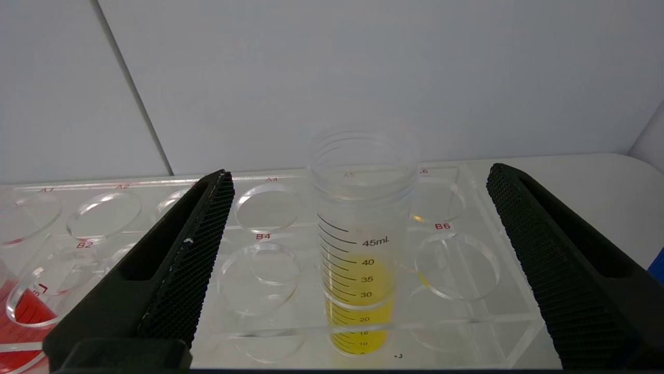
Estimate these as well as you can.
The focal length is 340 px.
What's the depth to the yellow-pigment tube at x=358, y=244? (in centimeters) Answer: 9.4
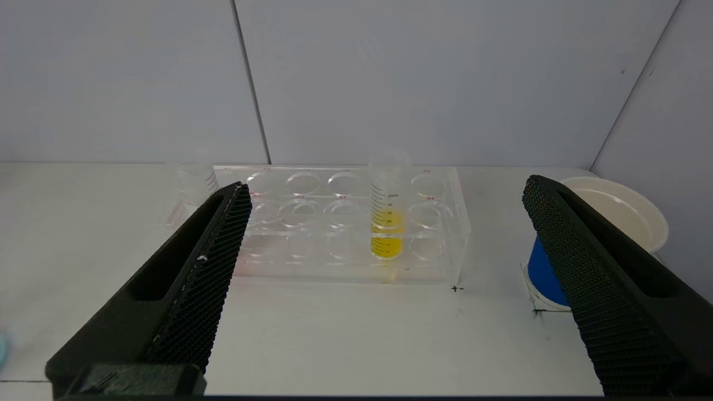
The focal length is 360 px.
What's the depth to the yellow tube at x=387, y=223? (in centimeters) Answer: 27.7
